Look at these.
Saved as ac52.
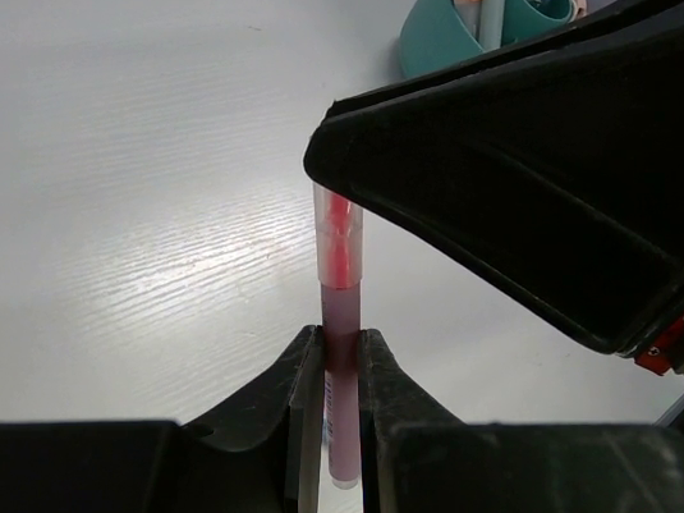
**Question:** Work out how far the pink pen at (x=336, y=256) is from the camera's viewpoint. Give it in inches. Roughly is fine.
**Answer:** 5 inches

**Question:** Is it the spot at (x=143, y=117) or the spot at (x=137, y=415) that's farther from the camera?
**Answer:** the spot at (x=143, y=117)

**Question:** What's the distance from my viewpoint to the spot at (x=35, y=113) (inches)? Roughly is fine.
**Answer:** 13 inches

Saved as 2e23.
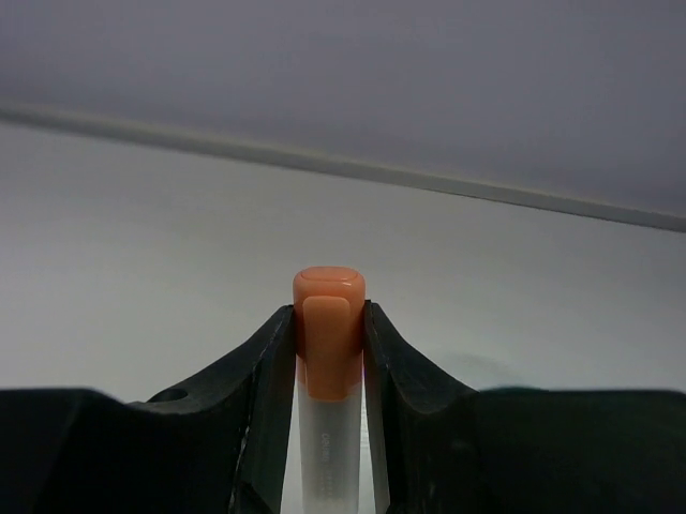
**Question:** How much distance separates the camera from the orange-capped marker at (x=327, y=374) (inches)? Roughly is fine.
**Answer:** 6 inches

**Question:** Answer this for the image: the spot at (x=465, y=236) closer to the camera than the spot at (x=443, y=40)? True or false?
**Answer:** false

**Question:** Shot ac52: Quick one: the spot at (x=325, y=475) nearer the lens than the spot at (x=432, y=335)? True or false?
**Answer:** true

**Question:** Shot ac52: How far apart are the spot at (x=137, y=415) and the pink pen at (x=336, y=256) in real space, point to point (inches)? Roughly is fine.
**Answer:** 8 inches

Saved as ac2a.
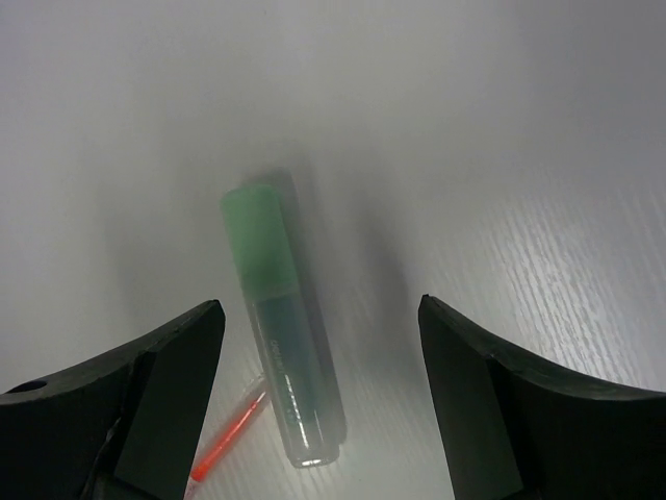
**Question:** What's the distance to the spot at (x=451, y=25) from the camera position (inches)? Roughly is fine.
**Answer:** 6 inches

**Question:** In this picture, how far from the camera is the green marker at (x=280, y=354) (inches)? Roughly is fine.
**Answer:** 7 inches

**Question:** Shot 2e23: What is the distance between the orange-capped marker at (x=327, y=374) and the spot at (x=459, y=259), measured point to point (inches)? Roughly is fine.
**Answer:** 13 inches

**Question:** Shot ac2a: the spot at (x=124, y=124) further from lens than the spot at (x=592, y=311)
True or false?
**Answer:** true

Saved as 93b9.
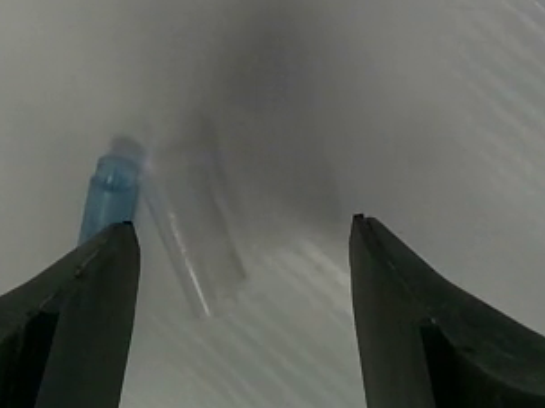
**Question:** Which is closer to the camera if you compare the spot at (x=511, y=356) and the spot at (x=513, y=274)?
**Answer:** the spot at (x=511, y=356)

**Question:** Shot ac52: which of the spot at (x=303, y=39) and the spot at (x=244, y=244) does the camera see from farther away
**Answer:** the spot at (x=303, y=39)

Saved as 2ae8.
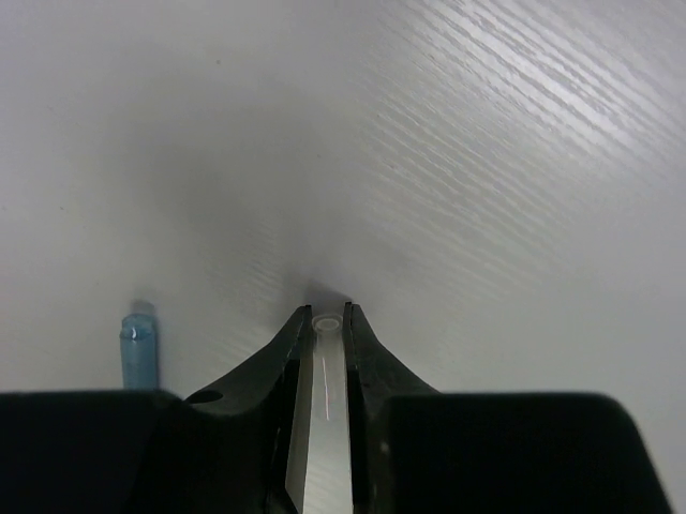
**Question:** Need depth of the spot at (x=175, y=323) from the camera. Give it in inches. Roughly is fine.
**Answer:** 6 inches

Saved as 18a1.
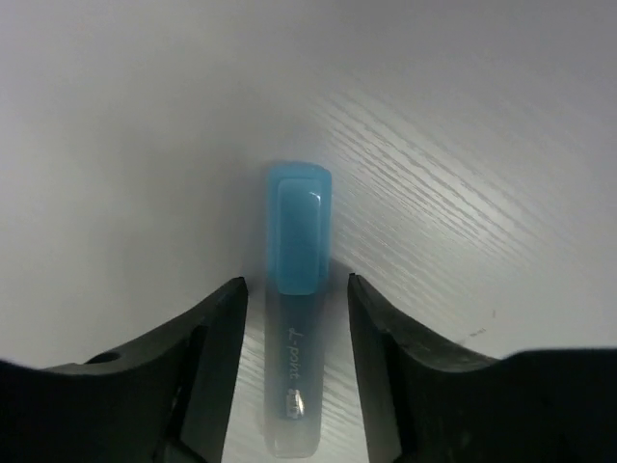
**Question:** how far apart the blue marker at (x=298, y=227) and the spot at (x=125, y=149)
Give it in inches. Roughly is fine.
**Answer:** 3 inches

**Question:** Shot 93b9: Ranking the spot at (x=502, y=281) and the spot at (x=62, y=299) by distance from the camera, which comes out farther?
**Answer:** the spot at (x=502, y=281)

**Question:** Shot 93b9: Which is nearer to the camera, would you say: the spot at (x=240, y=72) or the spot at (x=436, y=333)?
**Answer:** the spot at (x=436, y=333)

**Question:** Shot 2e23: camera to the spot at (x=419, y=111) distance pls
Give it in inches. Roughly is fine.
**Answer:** 19 inches

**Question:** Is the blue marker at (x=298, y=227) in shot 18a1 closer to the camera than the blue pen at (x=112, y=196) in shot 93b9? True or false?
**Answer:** true

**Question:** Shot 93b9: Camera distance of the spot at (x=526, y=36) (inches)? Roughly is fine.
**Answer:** 6 inches

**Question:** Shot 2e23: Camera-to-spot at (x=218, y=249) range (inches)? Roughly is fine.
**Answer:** 17 inches

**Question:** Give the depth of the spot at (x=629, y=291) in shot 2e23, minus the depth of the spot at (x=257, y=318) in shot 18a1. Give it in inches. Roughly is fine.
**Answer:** 12 inches

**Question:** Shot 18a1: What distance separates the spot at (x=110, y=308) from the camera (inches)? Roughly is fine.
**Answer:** 6 inches

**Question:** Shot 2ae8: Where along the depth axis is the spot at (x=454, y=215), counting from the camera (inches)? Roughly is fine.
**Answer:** 5 inches

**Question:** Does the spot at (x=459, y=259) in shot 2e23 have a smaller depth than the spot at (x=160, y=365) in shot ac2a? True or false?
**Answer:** false

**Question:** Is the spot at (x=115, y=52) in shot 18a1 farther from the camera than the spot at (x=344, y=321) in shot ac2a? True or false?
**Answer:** false

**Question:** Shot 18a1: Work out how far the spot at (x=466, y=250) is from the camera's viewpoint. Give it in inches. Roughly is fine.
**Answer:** 6 inches

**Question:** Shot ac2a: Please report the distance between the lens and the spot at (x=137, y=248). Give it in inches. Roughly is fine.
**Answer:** 7 inches

